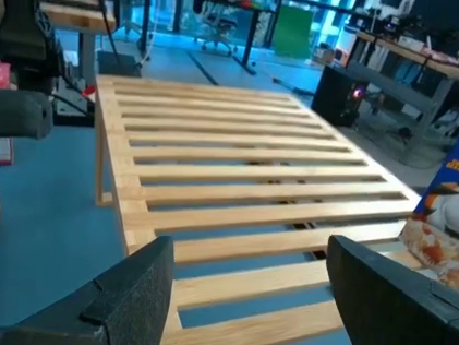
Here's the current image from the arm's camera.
Q: How far are the pincers' tips from the slats at 239,153 in mm? No need to be exact. Leave out the unit.
A: 200
